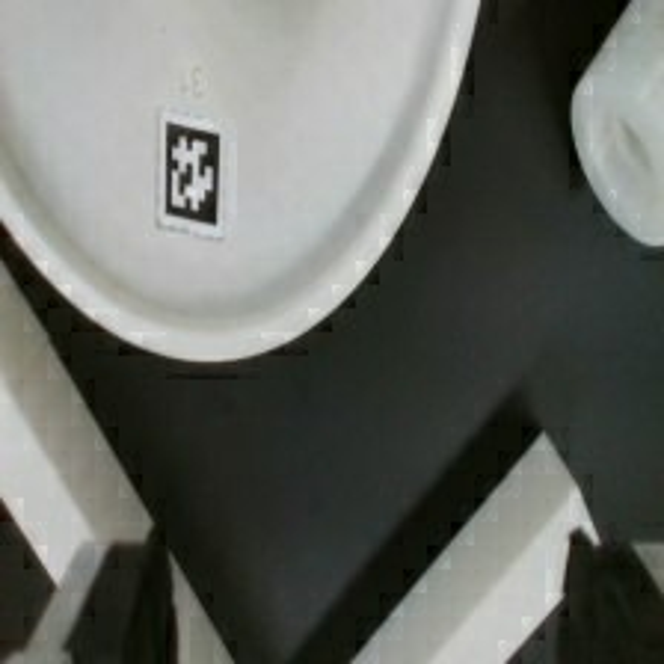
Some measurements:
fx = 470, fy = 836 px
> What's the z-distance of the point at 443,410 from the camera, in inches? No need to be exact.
8in.
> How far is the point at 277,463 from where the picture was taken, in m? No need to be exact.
0.21m.
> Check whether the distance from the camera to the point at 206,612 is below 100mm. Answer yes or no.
No.
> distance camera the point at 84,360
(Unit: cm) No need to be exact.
20cm.
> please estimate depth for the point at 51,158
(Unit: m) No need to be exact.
0.18m.
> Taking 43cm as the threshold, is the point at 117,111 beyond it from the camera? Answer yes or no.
No.
